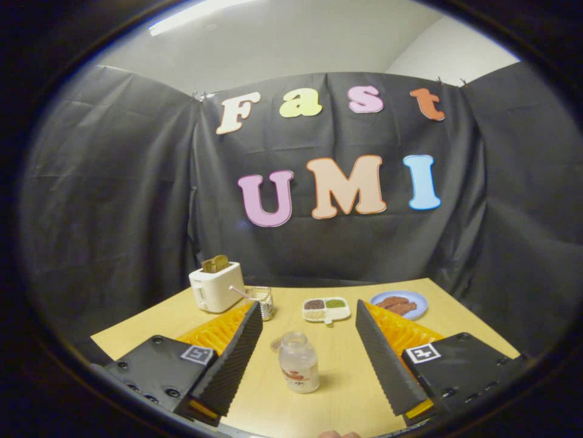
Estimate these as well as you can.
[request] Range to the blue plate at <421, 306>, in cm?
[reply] 46.6 cm
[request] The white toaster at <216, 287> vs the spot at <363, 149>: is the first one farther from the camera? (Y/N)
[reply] N
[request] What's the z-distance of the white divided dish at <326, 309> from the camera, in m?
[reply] 0.576 m
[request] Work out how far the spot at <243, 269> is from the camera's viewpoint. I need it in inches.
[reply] 42.2 in
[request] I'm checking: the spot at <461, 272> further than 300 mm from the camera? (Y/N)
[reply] Y
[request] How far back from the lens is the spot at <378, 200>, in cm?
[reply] 83.7 cm
